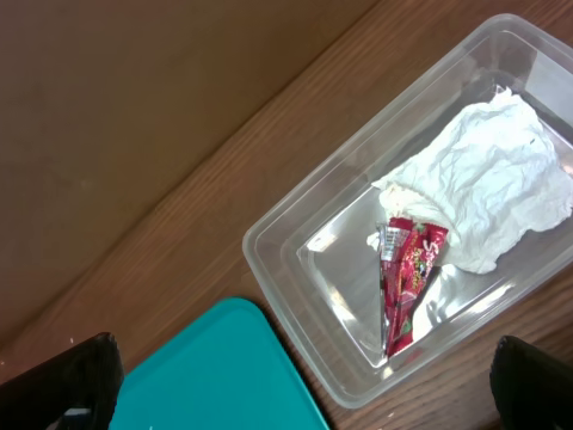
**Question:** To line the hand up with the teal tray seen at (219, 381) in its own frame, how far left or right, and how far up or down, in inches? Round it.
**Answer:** left: 4 in; down: 12 in

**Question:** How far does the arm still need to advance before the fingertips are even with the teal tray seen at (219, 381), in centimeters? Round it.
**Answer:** approx. 27 cm

